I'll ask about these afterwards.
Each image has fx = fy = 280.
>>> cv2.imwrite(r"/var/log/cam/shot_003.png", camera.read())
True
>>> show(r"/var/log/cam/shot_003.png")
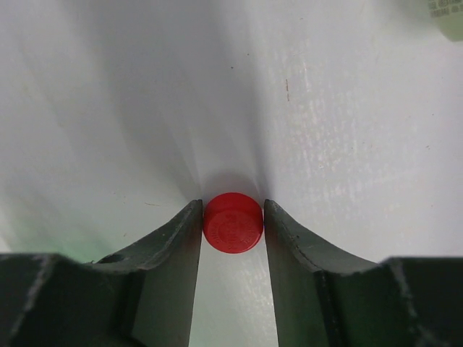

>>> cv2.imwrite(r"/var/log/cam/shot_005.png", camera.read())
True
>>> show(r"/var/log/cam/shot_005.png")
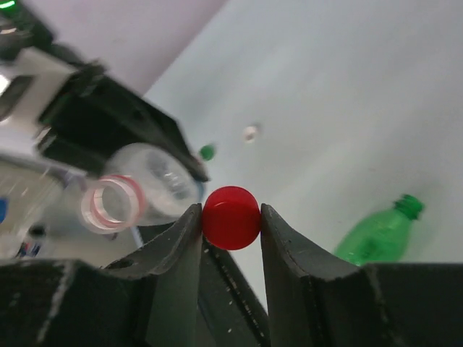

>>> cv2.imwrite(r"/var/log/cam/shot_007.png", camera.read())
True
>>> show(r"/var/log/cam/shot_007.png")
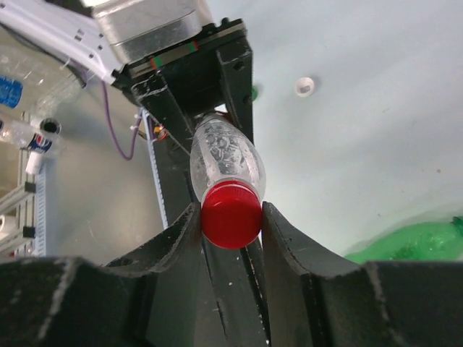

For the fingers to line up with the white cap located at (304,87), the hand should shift 11 centimetres to the right.
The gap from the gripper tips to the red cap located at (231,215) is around 1 centimetre.
